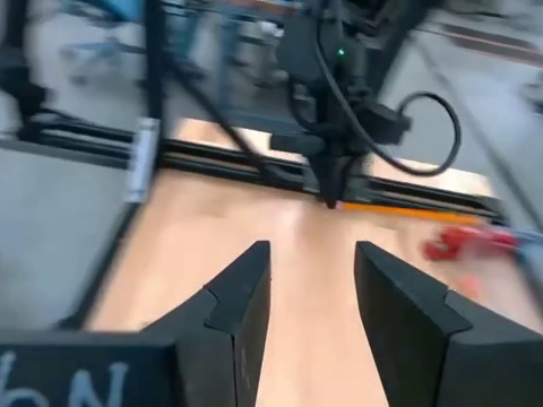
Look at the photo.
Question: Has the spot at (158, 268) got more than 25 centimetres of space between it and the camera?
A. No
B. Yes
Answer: B

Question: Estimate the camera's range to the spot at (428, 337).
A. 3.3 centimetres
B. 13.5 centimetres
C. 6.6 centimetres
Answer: C

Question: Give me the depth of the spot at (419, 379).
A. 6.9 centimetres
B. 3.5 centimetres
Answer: A

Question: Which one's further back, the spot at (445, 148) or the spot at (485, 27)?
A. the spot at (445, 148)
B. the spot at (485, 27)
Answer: B

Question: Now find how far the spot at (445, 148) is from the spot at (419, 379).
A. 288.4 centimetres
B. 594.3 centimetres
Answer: A

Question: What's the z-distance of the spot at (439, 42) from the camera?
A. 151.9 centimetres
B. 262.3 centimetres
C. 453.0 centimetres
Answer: C

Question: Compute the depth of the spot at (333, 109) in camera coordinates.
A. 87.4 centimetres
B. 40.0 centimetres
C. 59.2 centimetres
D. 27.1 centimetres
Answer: B

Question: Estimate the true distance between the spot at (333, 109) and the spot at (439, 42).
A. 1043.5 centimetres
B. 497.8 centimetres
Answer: B

